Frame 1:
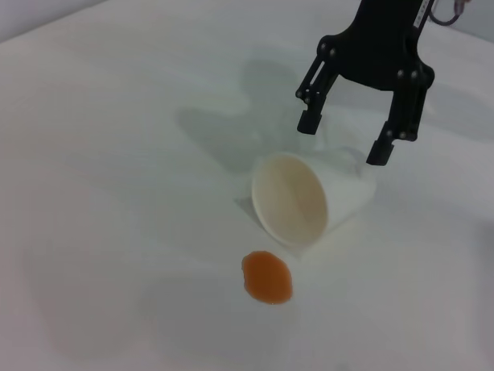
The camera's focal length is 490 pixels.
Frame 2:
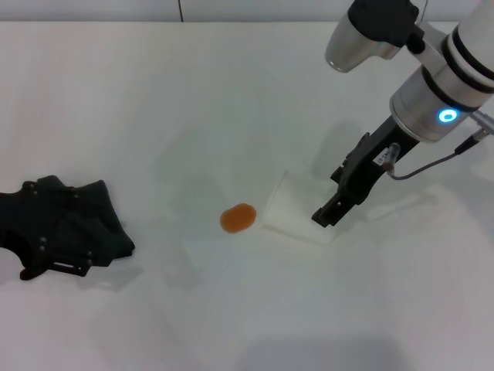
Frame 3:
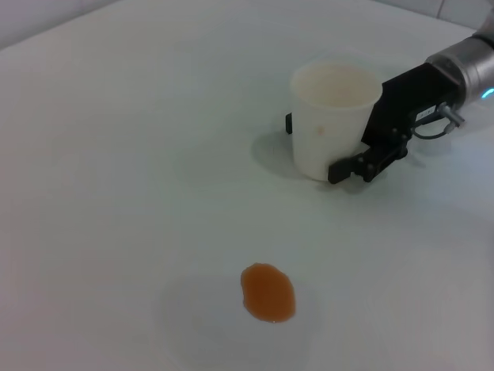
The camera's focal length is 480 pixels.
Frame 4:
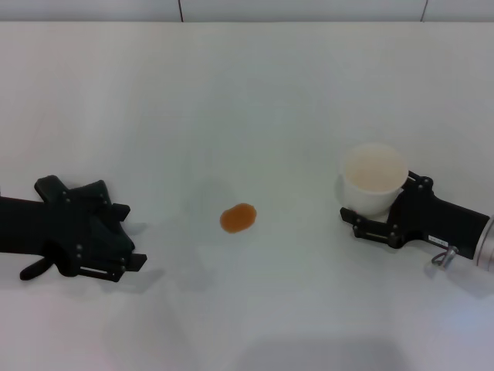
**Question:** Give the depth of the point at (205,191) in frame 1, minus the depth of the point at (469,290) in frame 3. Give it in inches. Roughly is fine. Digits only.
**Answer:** 2

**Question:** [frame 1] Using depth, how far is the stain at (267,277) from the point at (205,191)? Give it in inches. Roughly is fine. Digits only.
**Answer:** 4

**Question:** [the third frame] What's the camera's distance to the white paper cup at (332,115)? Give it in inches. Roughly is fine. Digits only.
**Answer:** 14

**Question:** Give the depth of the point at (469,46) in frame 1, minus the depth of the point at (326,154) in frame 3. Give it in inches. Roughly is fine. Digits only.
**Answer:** 15

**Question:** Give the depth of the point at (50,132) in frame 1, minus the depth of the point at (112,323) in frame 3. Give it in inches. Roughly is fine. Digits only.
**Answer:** 6

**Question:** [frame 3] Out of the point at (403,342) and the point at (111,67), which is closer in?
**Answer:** point at (403,342)

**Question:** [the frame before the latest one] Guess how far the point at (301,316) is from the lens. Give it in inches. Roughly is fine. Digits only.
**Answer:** 12

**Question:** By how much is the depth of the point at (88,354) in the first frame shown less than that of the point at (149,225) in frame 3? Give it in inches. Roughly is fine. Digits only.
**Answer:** 3

